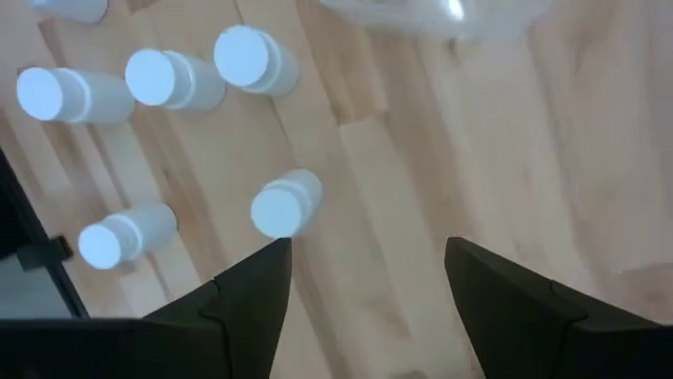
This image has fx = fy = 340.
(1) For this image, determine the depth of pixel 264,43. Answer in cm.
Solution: 20.7
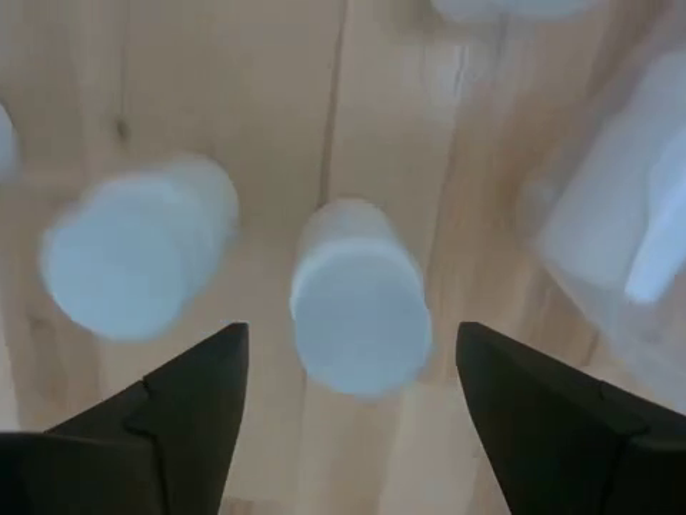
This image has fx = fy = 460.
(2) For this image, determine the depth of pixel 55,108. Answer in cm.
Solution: 16.0
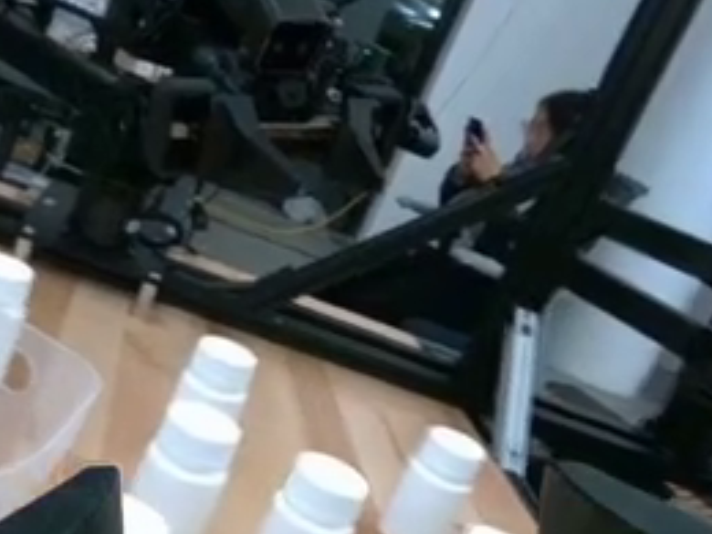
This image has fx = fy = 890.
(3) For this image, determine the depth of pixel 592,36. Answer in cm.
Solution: 306.6
